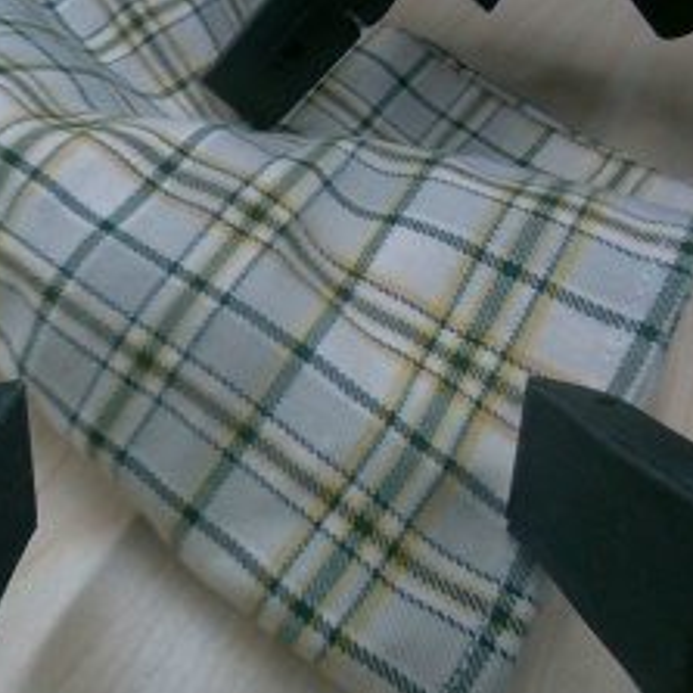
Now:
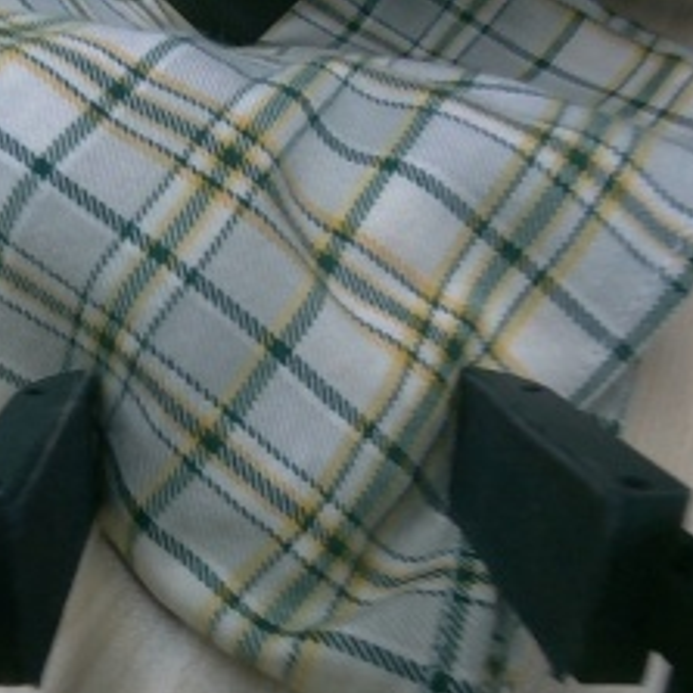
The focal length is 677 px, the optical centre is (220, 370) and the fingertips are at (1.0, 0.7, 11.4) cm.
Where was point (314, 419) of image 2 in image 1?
[338, 409]
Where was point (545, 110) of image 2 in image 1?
[517, 174]
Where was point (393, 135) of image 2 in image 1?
[393, 197]
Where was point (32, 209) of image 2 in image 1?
[97, 254]
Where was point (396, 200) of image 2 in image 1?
[399, 244]
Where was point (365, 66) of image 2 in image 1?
[368, 143]
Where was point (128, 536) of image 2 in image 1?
[176, 530]
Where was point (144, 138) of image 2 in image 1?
[187, 201]
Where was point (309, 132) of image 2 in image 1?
[323, 193]
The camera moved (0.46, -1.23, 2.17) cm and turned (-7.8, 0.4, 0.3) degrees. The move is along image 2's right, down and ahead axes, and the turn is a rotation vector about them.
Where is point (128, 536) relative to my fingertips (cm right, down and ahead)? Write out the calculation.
In image 1: (176, 530)
Lens distortion: small
With the camera's turn undone = (176, 530) rotated by (7.8, -0.4, -0.3) degrees = (173, 435)
Disparity in y = 435 − 536 = -101 px
Pixels from centre = 435 − 370 = 65 px
Depth = (focal length × move down − pixels from centre × move ahead) ÷ disparity = (677 × (-1.23) − 65 × 2.17) ÷ (-101) = (-832.71 − 141.05) ÷ (-101) = -973.76 ÷ (-101) = 9.6 cm
Right of the camera = (x − centre x) × depth ÷ focal length = (128 − 220) × 9.6 ÷ 677 = -1.3 cm
Down from the camera = (y − centre y) × depth ÷ focal length = (536 − 370) × 9.6 ÷ 677 = 2.4 cm
From the fingertips = (right, down, depth) − fingertips = (-1.3, 2.4, 9.6) − (1.0, 0.7, 11.4) = (-2.3, 1.7, -1.8) cm
Between the fingers? maybe
